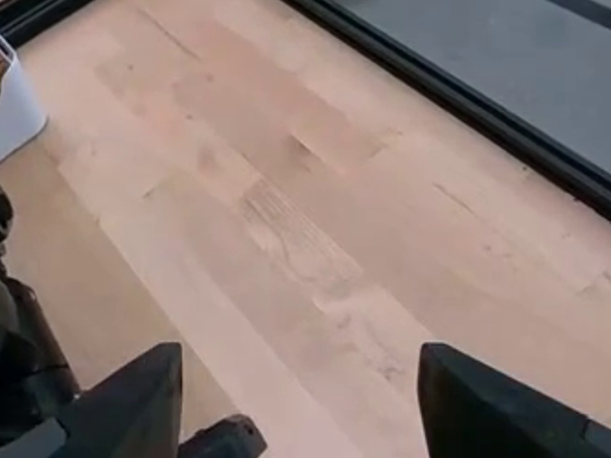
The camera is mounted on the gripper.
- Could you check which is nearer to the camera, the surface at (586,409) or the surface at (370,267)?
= surface at (586,409)
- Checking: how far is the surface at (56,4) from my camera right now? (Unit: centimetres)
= 69.5
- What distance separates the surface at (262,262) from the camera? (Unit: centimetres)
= 48.1
